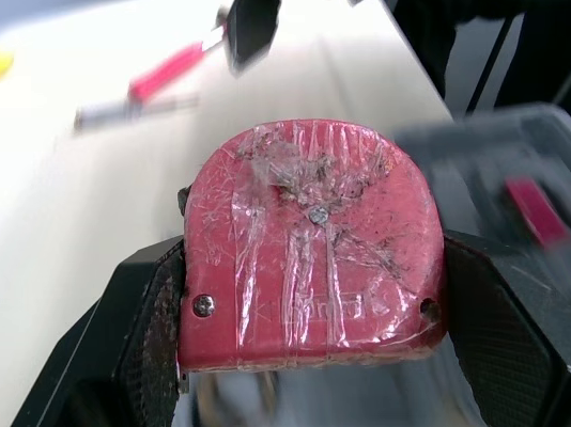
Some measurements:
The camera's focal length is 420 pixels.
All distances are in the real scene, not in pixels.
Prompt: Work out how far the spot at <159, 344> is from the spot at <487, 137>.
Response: 27.1 centimeters

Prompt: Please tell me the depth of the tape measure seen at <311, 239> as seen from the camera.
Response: 8.9 centimeters

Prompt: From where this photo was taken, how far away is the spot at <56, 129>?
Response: 42.1 centimeters

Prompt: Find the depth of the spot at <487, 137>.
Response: 28.3 centimeters

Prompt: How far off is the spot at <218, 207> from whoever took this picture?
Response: 9.3 centimeters

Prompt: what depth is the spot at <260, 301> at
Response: 8.4 centimeters

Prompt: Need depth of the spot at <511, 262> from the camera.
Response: 7.6 centimeters

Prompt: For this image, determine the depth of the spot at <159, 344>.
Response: 7.4 centimeters

